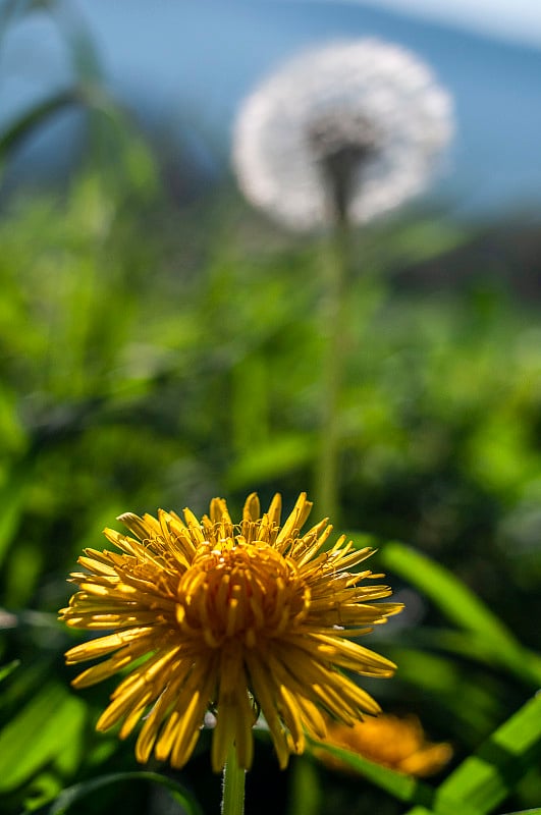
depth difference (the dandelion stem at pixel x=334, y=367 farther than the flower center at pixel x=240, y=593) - 12 centimetres
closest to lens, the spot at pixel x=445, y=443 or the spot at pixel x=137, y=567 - The spot at pixel x=137, y=567
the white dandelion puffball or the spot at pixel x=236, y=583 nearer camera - The spot at pixel x=236, y=583
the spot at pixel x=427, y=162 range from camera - 31 centimetres
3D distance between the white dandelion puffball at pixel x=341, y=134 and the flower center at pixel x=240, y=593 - 18 centimetres
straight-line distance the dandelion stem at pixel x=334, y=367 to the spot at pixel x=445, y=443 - 8 centimetres
